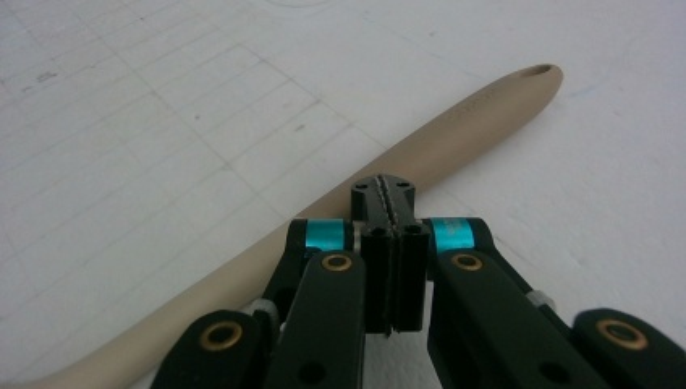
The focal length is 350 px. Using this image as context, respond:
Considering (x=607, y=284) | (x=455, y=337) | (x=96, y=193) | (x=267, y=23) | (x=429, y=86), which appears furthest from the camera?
(x=267, y=23)

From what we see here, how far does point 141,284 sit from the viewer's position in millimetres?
109

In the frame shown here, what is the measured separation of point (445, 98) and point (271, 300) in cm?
11.9

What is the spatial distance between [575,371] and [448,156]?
0.07 m

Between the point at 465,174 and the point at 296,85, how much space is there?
0.271 feet

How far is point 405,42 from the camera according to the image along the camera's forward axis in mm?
172

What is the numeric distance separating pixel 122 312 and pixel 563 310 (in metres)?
0.13

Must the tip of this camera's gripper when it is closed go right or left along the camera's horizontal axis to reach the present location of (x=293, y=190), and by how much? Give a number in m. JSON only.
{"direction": "left", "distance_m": 0.026}

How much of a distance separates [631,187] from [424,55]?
0.10m

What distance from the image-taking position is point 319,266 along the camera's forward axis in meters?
0.07

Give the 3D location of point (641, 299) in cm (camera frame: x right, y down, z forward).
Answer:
(8.9, 3.1, 10.4)

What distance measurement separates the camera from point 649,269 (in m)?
0.11

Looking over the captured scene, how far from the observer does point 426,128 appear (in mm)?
115

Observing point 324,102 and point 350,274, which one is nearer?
point 350,274

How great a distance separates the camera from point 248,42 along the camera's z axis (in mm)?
175

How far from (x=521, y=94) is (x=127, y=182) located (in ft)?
0.48

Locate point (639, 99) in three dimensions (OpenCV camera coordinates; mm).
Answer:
(127, -40, 149)

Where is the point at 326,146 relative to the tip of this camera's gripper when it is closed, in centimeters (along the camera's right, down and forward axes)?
(-1.5, -2.5, 2.5)

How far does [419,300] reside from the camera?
7.5 cm

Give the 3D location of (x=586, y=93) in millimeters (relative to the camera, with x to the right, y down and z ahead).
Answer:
(106, -44, 151)

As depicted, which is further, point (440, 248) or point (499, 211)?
point (499, 211)

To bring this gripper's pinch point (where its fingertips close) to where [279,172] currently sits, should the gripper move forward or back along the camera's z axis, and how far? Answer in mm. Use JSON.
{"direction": "forward", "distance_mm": 19}

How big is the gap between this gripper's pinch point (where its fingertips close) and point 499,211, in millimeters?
46

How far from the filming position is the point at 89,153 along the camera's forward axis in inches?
5.46

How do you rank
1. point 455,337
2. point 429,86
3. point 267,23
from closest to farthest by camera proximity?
point 455,337, point 429,86, point 267,23

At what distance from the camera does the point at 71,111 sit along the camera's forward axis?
0.498 feet

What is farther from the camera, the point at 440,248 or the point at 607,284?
the point at 607,284
